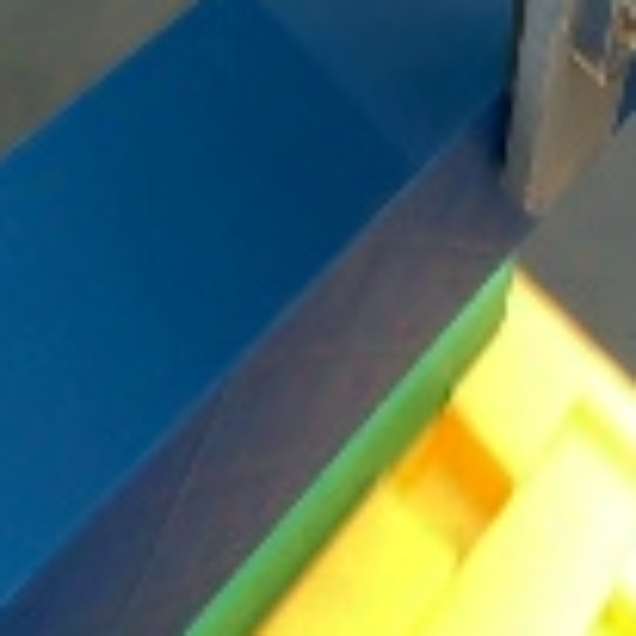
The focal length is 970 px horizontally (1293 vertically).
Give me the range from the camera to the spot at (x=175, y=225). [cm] 13 cm.
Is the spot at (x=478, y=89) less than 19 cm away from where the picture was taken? Yes.
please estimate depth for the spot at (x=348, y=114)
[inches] 5 in.
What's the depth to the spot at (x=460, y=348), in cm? 33 cm.
